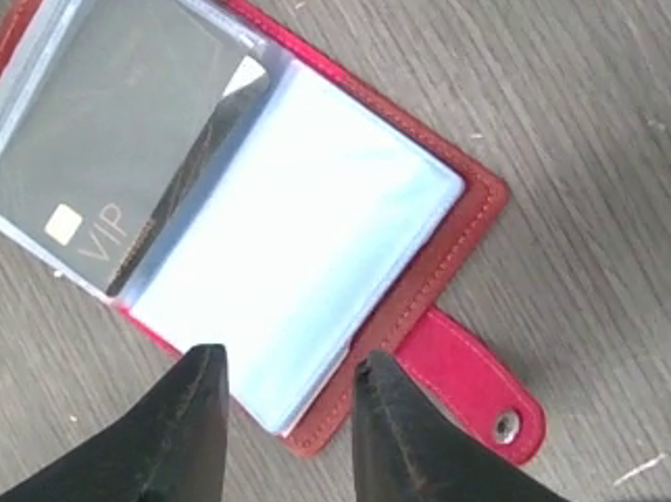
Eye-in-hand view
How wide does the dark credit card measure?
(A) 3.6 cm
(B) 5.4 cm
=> (B)
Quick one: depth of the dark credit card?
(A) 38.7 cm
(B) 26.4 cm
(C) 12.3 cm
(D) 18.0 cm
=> (B)
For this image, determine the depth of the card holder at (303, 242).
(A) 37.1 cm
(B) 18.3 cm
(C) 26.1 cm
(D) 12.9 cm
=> (C)
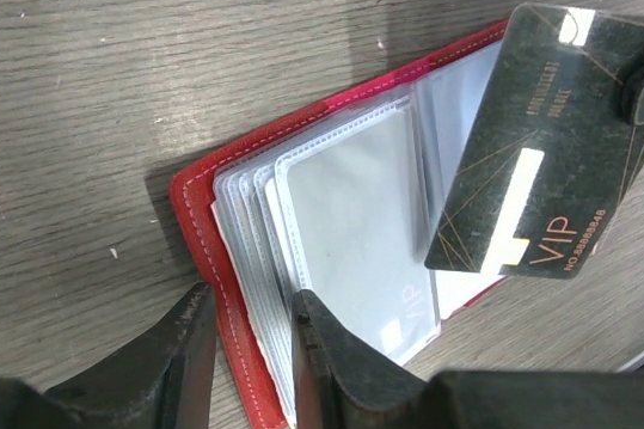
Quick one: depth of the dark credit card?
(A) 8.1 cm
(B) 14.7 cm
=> (B)
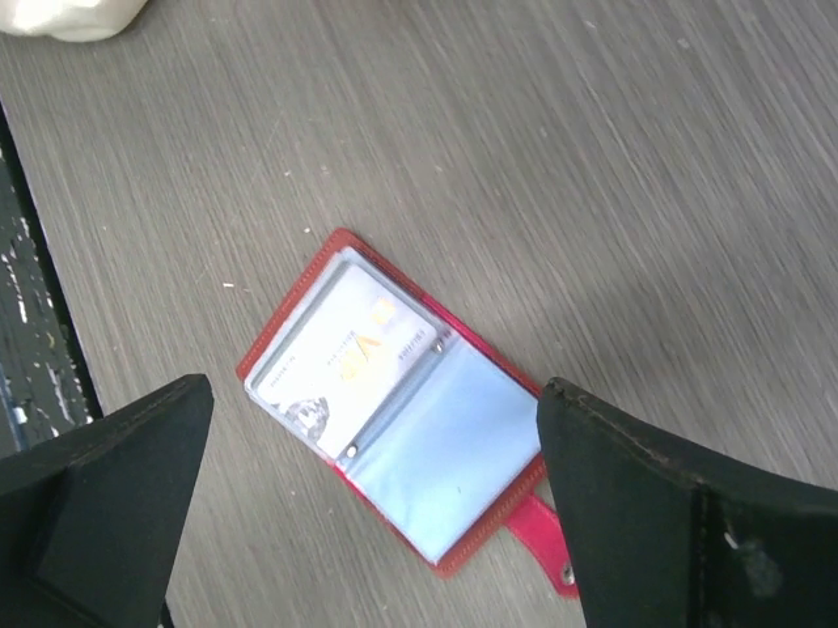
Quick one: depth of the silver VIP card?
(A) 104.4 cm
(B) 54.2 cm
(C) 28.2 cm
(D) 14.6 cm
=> (C)
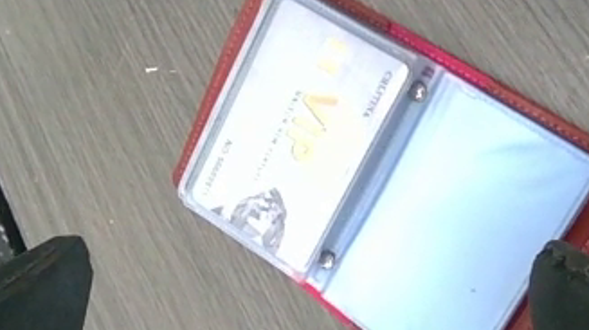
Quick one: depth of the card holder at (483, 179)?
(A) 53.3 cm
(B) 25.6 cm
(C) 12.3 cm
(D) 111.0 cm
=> (B)
